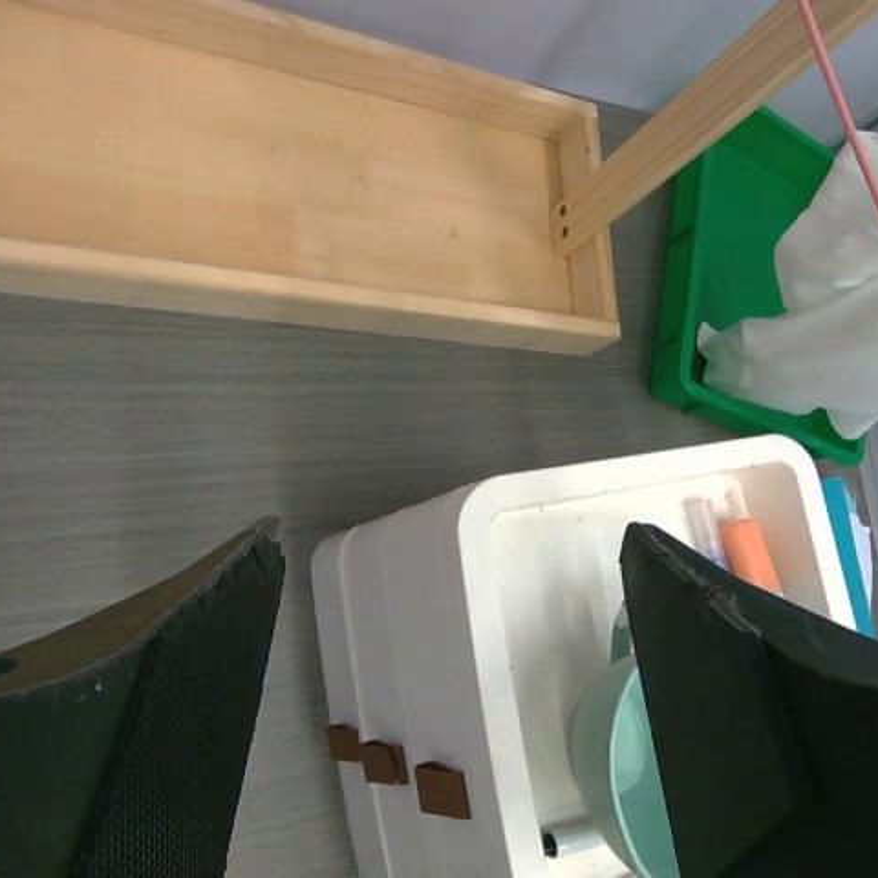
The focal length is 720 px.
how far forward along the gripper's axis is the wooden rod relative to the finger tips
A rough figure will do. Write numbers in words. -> forty centimetres
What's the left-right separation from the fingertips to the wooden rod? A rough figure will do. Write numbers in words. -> right nineteen centimetres
